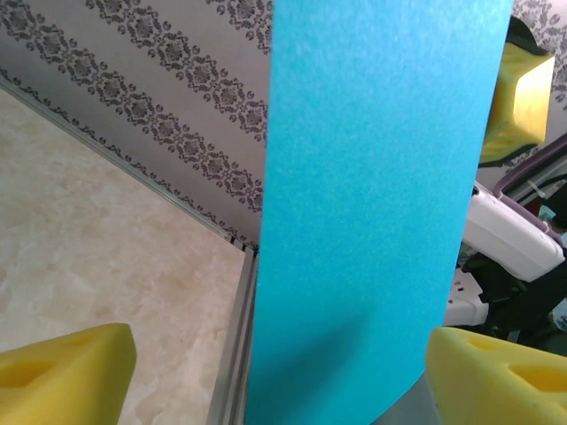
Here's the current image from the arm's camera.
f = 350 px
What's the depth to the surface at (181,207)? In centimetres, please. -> Close to 67.1 cm.
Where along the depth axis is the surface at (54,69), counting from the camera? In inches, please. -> About 24.2 in.
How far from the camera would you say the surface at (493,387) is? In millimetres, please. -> Around 66 mm.
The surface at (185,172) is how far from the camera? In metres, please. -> It's 0.716 m away.
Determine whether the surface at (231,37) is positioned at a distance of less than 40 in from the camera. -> yes
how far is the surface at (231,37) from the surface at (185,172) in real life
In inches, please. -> Just about 10.7 in.
